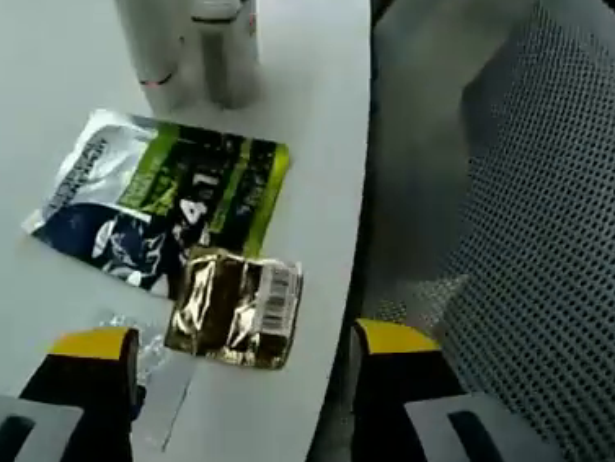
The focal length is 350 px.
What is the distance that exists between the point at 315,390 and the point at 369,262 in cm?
9.2

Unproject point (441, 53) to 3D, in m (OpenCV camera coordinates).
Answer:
(0.115, -0.134, 0.238)

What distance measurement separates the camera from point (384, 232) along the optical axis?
9.28 inches

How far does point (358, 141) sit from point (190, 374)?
19.1 cm

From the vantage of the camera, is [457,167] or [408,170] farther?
[408,170]

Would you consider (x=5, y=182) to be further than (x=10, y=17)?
No

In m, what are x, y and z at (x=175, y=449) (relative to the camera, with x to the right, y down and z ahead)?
(-0.060, 0.120, 0.147)

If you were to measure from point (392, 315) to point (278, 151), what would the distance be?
5.09 inches

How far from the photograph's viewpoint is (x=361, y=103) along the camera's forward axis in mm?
266

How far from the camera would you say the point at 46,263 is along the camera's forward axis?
0.176 m

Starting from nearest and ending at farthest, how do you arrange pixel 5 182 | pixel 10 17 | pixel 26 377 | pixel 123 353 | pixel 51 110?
pixel 123 353 → pixel 26 377 → pixel 5 182 → pixel 51 110 → pixel 10 17

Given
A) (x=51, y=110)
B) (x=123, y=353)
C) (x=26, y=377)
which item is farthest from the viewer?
(x=51, y=110)

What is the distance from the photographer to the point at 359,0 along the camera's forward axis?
35.4cm

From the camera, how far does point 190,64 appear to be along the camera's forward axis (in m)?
0.225

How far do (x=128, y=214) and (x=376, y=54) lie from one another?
28.0cm

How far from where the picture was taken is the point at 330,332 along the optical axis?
0.614ft

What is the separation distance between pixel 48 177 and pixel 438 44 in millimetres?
327

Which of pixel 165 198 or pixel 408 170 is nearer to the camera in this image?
pixel 165 198

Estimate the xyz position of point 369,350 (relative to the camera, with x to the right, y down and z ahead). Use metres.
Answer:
(0.020, 0.036, 0.100)

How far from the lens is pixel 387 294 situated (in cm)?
21.2

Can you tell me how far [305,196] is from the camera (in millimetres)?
222

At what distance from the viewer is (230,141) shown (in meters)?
0.225

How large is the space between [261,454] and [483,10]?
311mm
